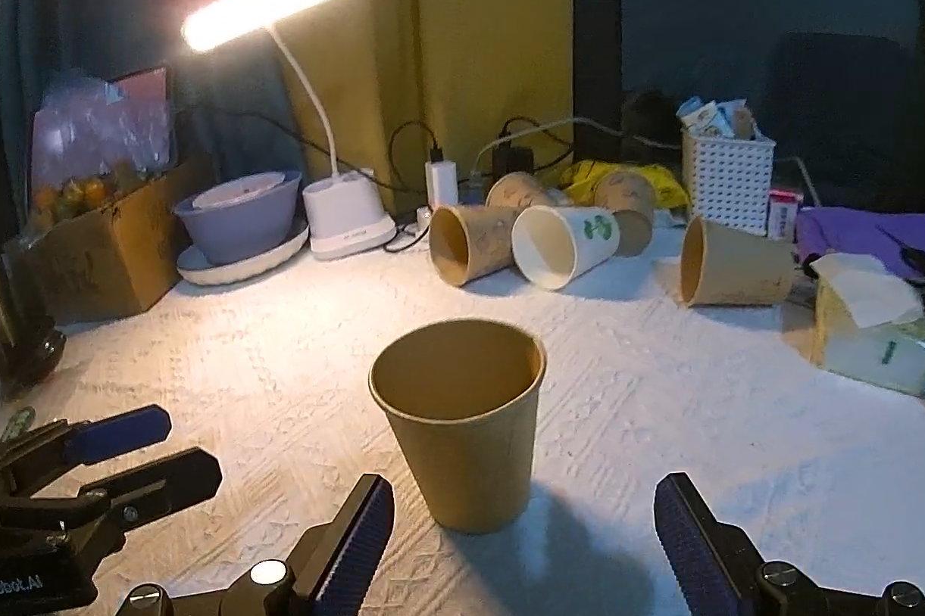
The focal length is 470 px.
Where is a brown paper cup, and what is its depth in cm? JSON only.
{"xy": [464, 423], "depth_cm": 15.2}
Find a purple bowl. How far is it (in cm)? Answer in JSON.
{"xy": [239, 225], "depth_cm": 42.4}
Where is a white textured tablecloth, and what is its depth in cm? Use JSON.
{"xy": [720, 467], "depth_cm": 22.0}
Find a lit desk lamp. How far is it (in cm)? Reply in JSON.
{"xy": [266, 5], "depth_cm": 27.8}
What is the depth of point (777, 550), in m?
0.175
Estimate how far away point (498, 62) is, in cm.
46.3
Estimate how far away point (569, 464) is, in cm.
22.9
